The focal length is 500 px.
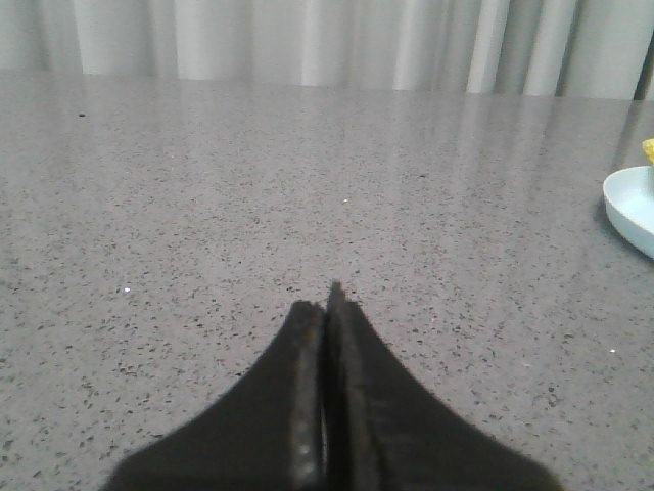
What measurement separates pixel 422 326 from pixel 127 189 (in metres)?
0.238

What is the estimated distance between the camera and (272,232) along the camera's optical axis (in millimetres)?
312

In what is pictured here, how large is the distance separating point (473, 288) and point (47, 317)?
208 millimetres

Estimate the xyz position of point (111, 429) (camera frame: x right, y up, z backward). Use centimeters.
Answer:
(-7.5, -7.2, -17.7)

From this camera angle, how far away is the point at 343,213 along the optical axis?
343 millimetres

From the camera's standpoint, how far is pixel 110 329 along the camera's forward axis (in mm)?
224

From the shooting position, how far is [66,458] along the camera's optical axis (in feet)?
0.543

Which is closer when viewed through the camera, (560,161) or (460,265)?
(460,265)

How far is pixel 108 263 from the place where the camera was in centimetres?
27.3

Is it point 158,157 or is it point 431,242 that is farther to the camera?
point 158,157

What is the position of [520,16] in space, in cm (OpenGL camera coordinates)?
(26.5, 28.3, -69.6)

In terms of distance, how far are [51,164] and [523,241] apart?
35.6 centimetres

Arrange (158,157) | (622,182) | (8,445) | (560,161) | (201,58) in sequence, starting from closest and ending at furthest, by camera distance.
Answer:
1. (8,445)
2. (622,182)
3. (158,157)
4. (560,161)
5. (201,58)

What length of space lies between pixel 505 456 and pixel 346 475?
1.05 inches

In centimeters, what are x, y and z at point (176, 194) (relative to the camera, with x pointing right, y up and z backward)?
(-10.8, 2.0, -35.8)

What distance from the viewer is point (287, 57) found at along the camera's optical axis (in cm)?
71.2

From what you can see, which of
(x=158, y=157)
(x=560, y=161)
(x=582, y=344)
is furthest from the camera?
(x=560, y=161)

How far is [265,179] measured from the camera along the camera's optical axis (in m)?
0.391

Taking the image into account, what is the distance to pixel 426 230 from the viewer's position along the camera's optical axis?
0.325 meters

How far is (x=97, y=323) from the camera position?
0.745ft

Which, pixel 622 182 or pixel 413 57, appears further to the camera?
pixel 413 57

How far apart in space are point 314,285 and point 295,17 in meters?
0.527

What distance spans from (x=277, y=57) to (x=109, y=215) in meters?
0.458
